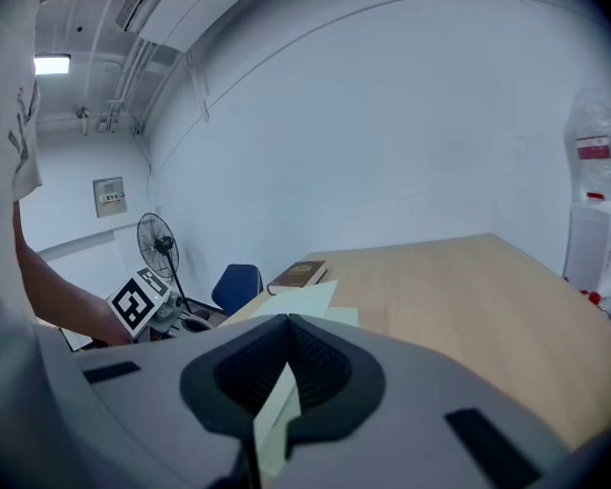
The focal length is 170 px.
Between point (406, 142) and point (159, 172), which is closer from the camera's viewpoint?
point (406, 142)

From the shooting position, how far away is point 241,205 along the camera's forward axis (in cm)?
122.2

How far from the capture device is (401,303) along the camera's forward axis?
402 millimetres

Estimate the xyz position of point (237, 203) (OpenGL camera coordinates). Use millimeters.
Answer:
(-539, 320, -1240)

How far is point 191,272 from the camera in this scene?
1.980 m

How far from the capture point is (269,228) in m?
1.171

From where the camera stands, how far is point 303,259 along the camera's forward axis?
3.190 ft

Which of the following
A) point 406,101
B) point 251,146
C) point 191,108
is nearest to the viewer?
point 406,101

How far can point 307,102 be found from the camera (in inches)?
31.00

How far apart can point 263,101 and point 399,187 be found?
1.006 m

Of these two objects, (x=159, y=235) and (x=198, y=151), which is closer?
(x=198, y=151)

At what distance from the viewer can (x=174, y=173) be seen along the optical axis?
155.9 cm

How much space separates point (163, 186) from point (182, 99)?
115.3 cm

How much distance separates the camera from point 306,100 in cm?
78.4

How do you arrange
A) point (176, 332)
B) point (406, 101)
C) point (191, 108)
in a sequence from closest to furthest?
point (176, 332)
point (406, 101)
point (191, 108)

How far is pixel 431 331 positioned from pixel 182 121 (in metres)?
2.396

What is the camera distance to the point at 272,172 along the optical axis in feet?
3.364

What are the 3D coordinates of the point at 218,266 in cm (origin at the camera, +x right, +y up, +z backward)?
(-90.5, -23.6, -161.7)

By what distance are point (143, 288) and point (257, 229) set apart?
3.548ft

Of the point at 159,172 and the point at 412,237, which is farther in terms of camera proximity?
the point at 159,172

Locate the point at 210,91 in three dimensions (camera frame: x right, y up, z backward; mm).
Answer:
(-830, 1368, -1024)

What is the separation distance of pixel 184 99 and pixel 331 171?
73.88 inches

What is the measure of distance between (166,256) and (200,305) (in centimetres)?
89.4
